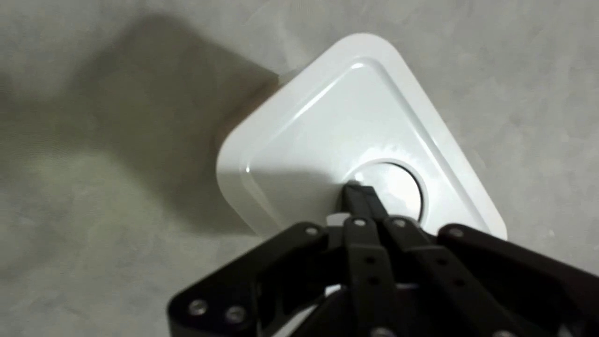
(1) how much further is the round button at (398, 186) than the point at (368, 236) from the cam
Use cm. Use a full sentence.
Solution: Relative to the camera, the round button at (398, 186) is deeper than the point at (368, 236) by 6.4 centimeters.
(2) Figure out whether the point at (116, 129) or the point at (500, 319) is nearer the camera. Use a full sentence.
Solution: Comparing how far the point at (500, 319) and the point at (116, 129) are from the camera, the nearer is the point at (500, 319).
(3) What depth would a depth sensor at the camera report for the point at (28, 57), in cm? Use a full sentence.
Solution: The point at (28, 57) appears at a camera distance of 24.9 centimeters.
(4) Tell me which of the point at (247, 255) and the point at (376, 90) is more distant from the lens. Use a full sentence.
Solution: Comparing how far the point at (247, 255) and the point at (376, 90) are from the camera, the farther is the point at (376, 90).
(5) distance from the point at (28, 57) to the round button at (398, 186), in cm? Use a full sentence.
Solution: distance from the point at (28, 57) to the round button at (398, 186) is roughly 27.4 centimeters
(6) how far between the point at (116, 129) and the point at (18, 200)
Use cm. Use a full sentence.
Solution: In the real scene, the point at (116, 129) and the point at (18, 200) are separated by 8.9 centimeters, point to point.
